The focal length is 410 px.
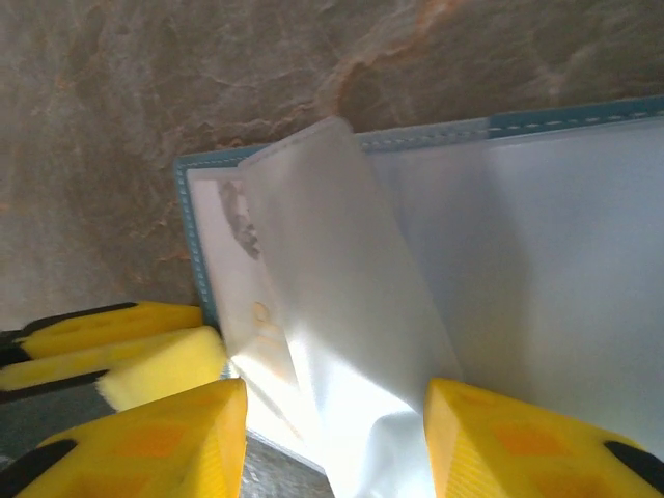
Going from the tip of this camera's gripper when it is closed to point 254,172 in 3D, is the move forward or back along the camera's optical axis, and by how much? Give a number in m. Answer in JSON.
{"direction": "forward", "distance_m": 0.018}

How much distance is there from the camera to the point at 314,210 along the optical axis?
102 millimetres

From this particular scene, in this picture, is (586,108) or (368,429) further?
(368,429)

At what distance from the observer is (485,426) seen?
6.9 cm

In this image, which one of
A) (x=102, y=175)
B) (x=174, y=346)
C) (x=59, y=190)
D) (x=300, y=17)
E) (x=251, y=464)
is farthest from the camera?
(x=59, y=190)

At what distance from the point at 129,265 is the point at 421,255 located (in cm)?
15.1

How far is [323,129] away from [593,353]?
76mm

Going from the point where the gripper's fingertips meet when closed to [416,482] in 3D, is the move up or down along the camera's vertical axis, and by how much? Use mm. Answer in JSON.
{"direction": "down", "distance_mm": 26}

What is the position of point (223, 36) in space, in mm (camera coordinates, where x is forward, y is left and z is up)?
(120, 34, 62)

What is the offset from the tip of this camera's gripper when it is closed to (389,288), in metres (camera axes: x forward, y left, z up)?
(0.004, -0.012, 0.025)

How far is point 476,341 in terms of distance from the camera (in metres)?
0.09

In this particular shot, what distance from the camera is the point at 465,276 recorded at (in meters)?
0.09

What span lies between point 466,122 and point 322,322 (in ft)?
0.20

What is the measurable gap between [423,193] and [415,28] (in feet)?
0.11

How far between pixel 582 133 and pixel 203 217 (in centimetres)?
10.9

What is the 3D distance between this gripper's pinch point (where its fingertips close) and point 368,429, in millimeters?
21

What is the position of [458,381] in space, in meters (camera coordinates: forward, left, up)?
(0.095, -0.029, -0.032)

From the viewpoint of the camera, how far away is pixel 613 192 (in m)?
0.07

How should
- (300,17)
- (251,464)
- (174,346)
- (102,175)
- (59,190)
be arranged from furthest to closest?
1. (59,190)
2. (102,175)
3. (251,464)
4. (174,346)
5. (300,17)

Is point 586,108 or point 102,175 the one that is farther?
point 102,175

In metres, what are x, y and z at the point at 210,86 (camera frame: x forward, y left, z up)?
(0.128, 0.040, 0.050)

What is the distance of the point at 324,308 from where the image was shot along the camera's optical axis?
0.11 meters

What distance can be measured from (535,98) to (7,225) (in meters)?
0.36

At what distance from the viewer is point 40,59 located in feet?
0.66

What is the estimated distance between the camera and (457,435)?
71 mm

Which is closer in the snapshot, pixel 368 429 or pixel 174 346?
pixel 368 429

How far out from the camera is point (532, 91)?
0.07 metres
